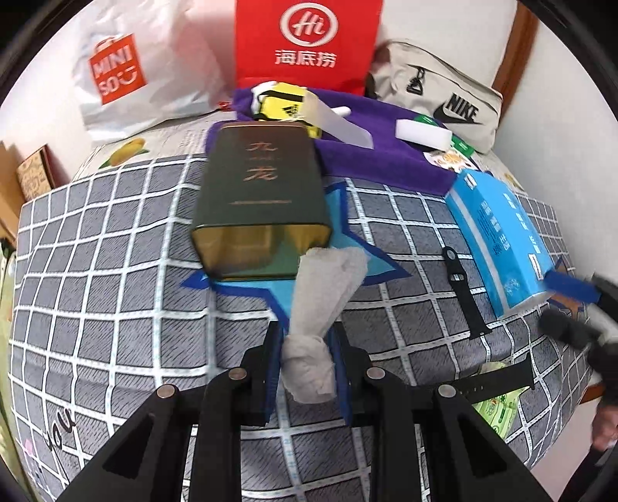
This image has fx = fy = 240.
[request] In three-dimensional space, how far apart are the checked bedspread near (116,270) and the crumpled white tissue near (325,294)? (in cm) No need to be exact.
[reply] Approx. 17 cm.
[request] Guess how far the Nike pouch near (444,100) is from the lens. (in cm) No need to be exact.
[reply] Approx. 30 cm.
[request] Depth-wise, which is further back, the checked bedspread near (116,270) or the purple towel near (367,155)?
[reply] The purple towel.
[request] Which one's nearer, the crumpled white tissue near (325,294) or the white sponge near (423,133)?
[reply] The crumpled white tissue.
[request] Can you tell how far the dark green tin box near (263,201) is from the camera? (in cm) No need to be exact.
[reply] Approx. 12 cm.
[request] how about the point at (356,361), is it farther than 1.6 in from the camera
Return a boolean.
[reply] True
